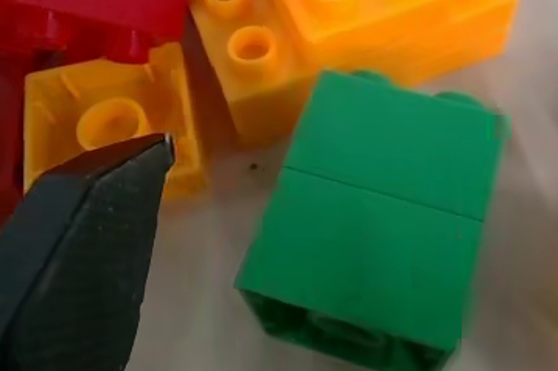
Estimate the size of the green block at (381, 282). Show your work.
Real size: about 3.4 cm
Endpoints: (251, 246), (465, 306)
Size in pixels = sqrt((465 - 251)^2 + (306 - 246)^2) = 222 px
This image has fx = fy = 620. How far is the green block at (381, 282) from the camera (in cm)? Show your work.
Depth = focal length * real size / size in pixels = 620 * 3.4 / 222 = 9.5 cm
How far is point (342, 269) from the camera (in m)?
0.093
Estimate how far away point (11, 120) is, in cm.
11.7
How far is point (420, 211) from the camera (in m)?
0.099
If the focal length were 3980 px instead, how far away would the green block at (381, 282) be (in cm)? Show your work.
Depth = focal length * real size / size in pixels = 3980 * 3.4 / 222 = 61.0 cm
